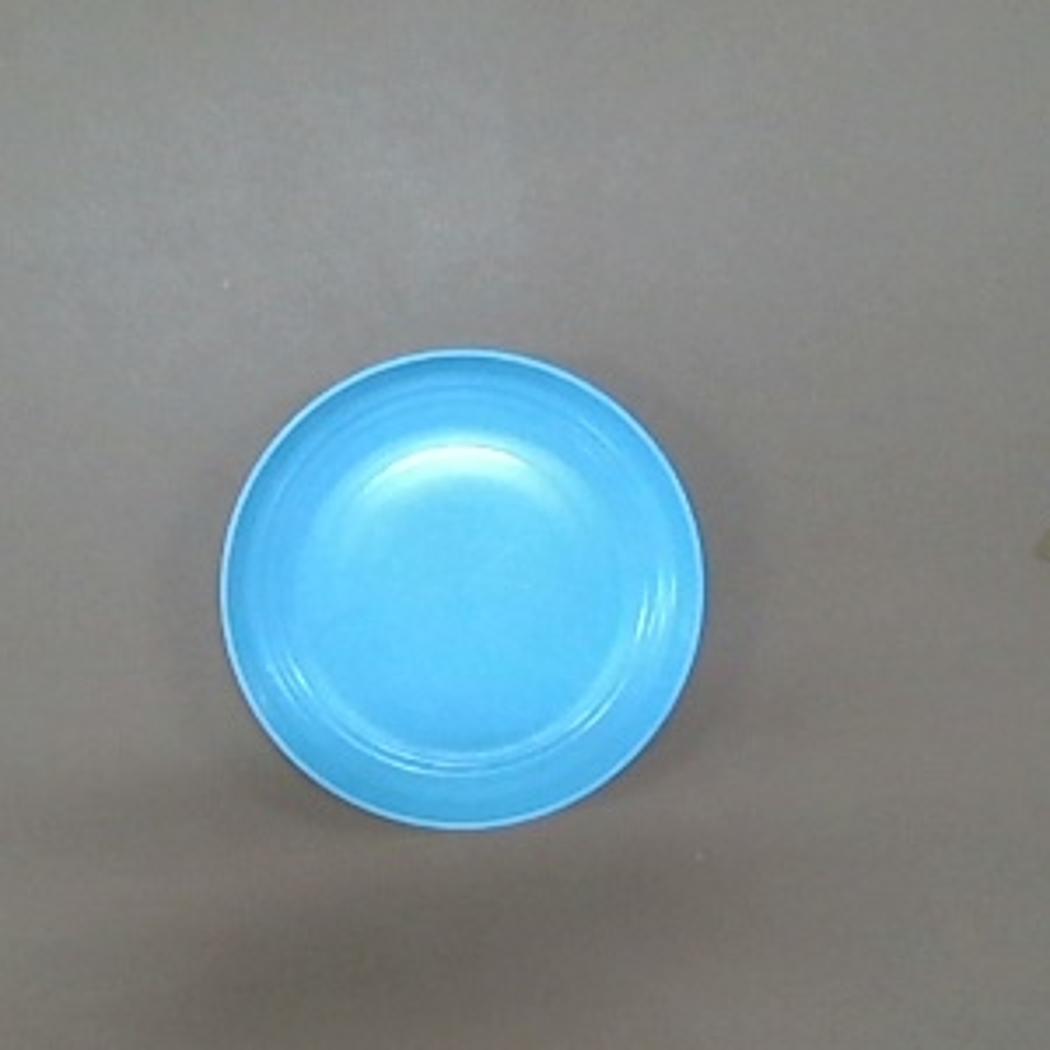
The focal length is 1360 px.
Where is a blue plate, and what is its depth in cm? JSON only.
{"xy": [463, 593], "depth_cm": 57.2}
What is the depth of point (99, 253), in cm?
55.3
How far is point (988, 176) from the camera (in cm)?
55.9
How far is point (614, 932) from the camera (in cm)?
60.7
